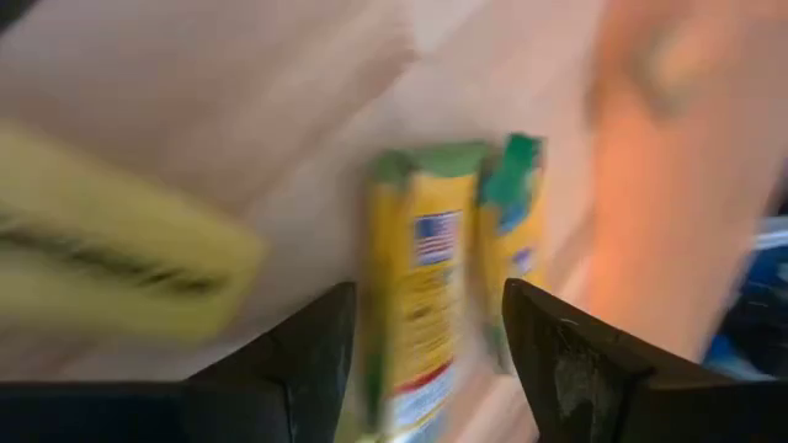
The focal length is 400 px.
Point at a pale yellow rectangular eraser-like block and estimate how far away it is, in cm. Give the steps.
Location: (127, 260)
Opposite edges: (71, 324), (136, 177)
Span in the image = sqrt((136 - 71)^2 + (324 - 177)^2) = 161 px
Actual span ≈ 2.5 cm
Depth = focal length * actual span / span in the image = 400 * 2.5 / 161 = 6.2 cm
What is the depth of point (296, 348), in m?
0.07
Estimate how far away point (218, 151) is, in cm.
6.8
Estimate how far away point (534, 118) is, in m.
0.14
